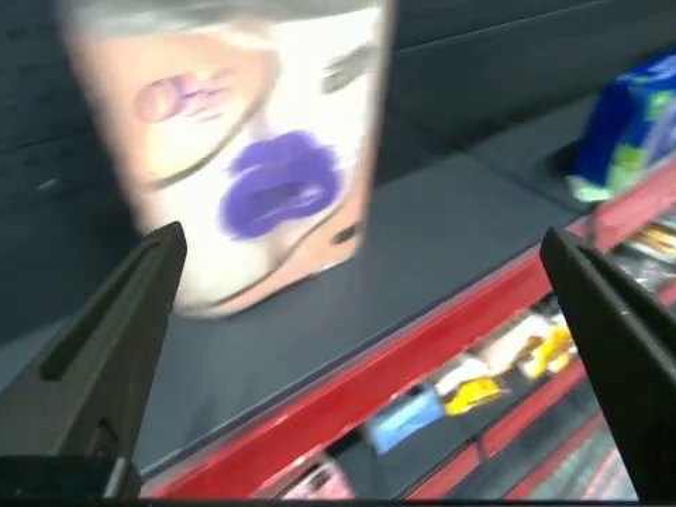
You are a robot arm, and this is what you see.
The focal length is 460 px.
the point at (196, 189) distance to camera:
10.5 in
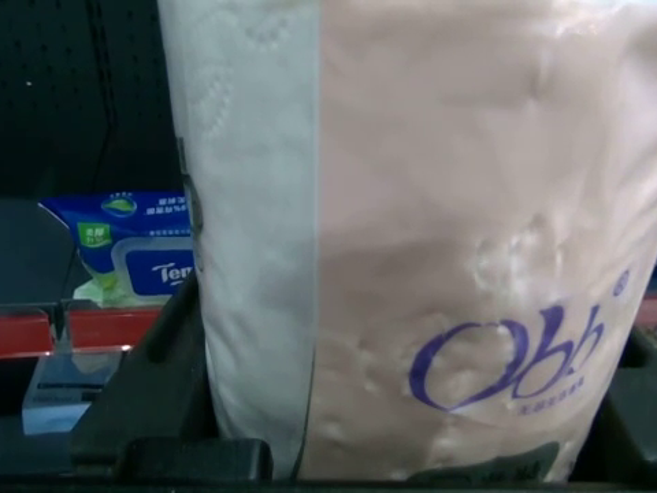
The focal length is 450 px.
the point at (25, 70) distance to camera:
20.8 in
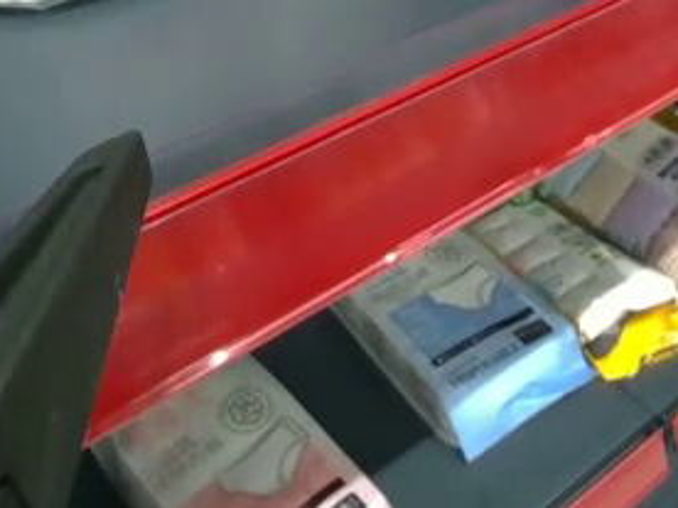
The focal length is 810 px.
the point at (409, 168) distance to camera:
7.9 in
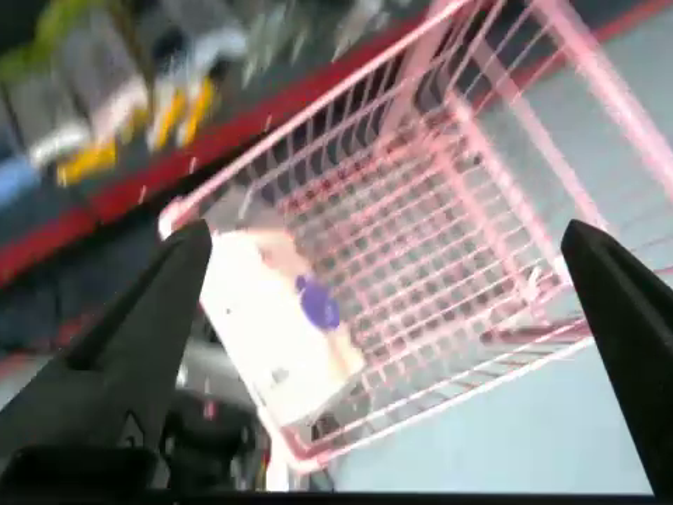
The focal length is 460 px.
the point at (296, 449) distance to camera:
17.4 in
